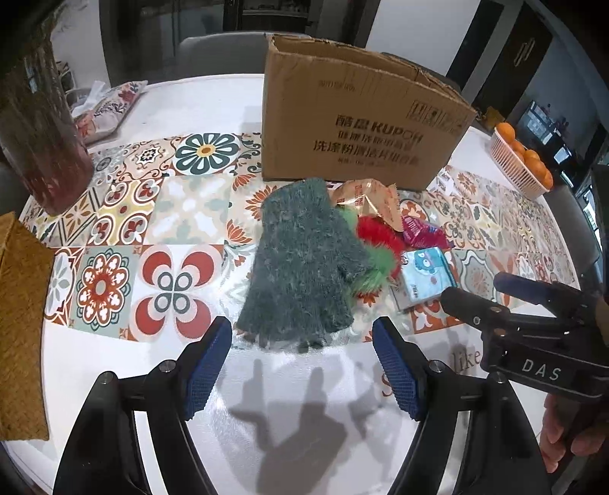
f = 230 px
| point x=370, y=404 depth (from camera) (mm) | 173 |
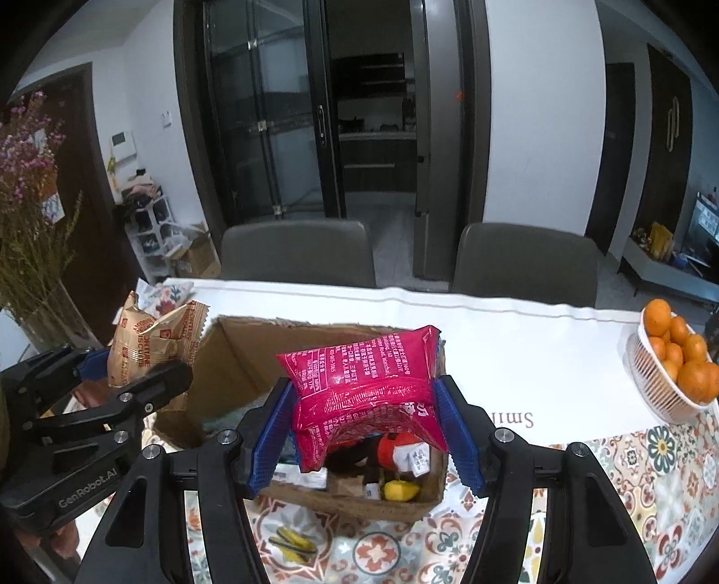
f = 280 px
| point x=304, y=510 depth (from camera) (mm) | 245 |
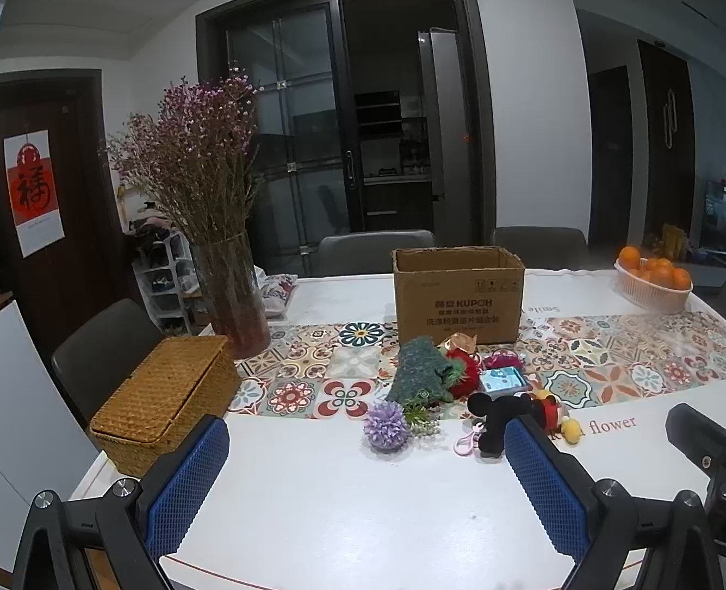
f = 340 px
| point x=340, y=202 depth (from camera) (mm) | 1854 |
